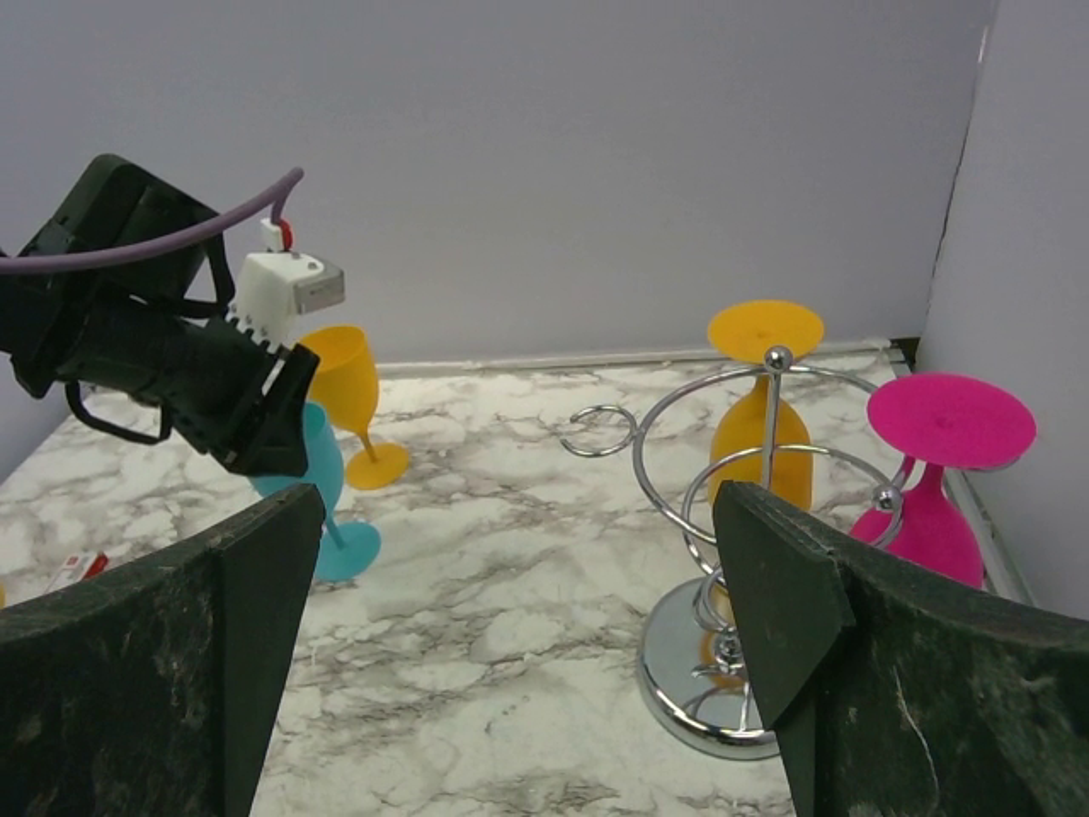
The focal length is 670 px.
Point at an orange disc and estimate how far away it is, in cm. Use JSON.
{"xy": [751, 327], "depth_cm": 45.7}
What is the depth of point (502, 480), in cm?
72.1
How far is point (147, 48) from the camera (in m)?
0.69
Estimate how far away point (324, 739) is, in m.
0.53
